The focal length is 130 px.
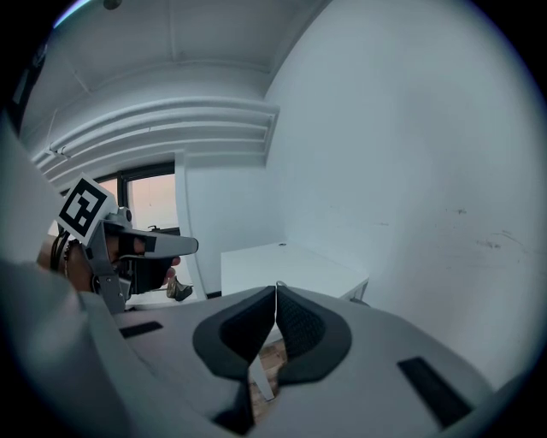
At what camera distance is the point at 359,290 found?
48.1cm

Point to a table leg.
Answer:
[262,379]

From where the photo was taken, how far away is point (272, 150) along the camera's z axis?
1288mm

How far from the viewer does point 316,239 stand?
824 millimetres

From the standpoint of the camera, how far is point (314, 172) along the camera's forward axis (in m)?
0.760

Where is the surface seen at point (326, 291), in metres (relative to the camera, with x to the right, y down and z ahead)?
(0.206, 0.278, 0.461)

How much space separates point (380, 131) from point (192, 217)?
1661 mm

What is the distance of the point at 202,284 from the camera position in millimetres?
1377

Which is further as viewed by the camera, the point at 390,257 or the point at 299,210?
the point at 299,210

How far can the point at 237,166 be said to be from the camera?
1.423m

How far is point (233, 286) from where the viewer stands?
549 millimetres

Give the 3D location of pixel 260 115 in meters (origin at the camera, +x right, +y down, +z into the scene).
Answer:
(-0.154, -1.097, 1.104)

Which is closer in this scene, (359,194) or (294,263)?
(359,194)

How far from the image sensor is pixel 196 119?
0.960 metres

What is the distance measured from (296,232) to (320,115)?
2.764 ft

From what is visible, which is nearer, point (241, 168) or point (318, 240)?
point (318, 240)

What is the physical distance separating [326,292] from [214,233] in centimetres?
131.5

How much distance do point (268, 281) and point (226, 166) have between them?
133.9 cm
